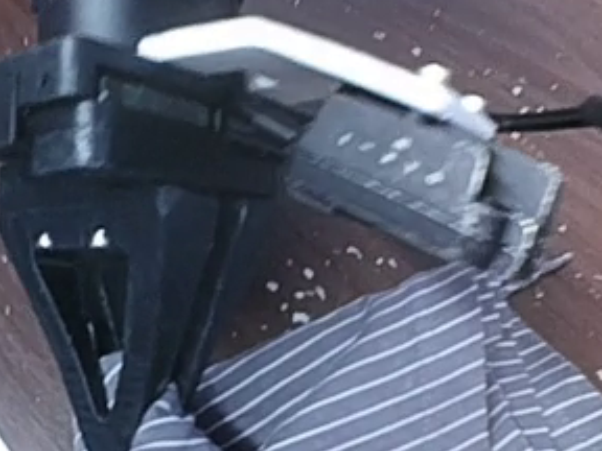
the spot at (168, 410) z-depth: 175 mm
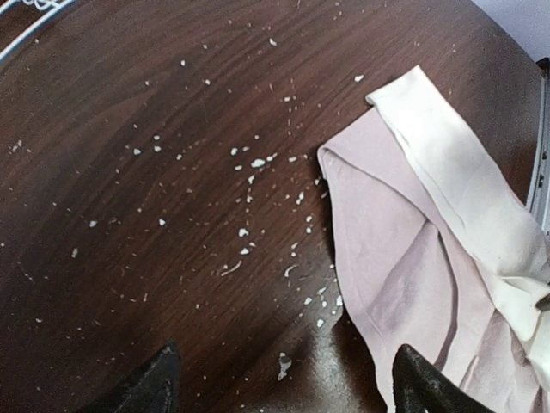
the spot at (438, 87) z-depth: 210 mm
